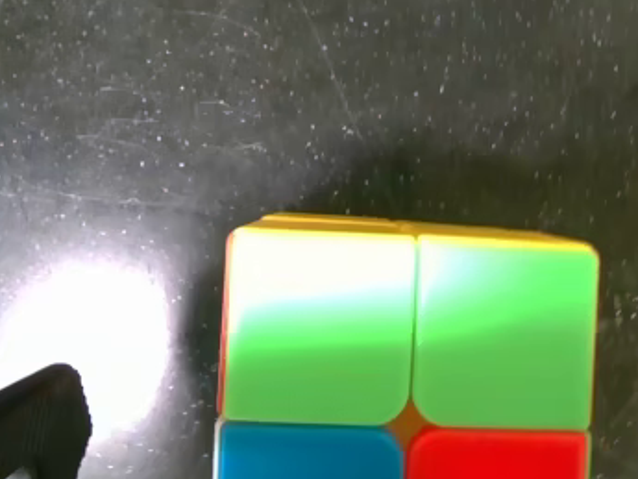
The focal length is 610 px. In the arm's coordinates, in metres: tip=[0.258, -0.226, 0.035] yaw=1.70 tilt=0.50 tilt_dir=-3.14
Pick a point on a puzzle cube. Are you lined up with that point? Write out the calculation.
Puzzle cube: at (407, 387)
Where the gripper would land: (375, 384)
Offset right in the picture: about 0.003 m
Offset up in the picture: about 0.007 m
Picture right, in the arm's axes = (cos(yaw), sin(yaw)) = (cos(1.70), sin(1.70)) = (-0.129, 0.992)
Picture up, in the arm's axes = (-sin(yaw), cos(yaw)) = (-0.992, -0.129)
Move = offset right * picture right + offset up * picture up = 0.003 * (-0.129, 0.992) + 0.007 * (-0.992, -0.129) = (-0.007, 0.002) m
Goal = tip + move = (0.258, -0.226) + (-0.007, 0.002) = (0.251, -0.224) m
Distance to move = sqrt((-0.007)^2 + 0.002^2) = 0.007 m
Lined up (within 0.02 m)? 0.007 < 0.02, so yes
